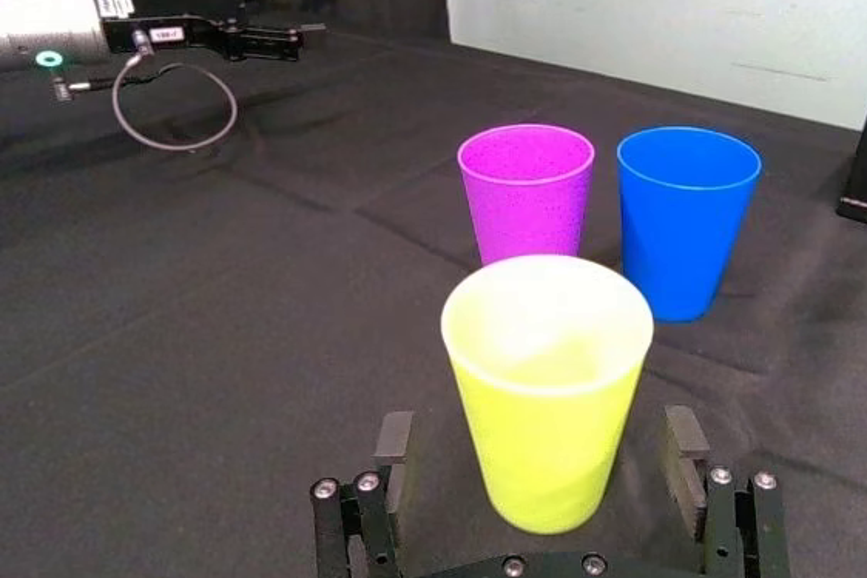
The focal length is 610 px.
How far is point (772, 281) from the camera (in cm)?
32.8
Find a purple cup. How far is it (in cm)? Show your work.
Pixel: (528, 188)
Endpoints: (467, 198), (590, 185)
Size in pixels = √((590 − 467)² + (198 − 185)²) = 124 px
Physical size ≈ 5.6 cm
Depth = focal length × physical size ÷ size in pixels = 610 × 5.6 ÷ 124 = 27.5 cm
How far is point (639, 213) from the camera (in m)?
0.273
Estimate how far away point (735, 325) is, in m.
0.299
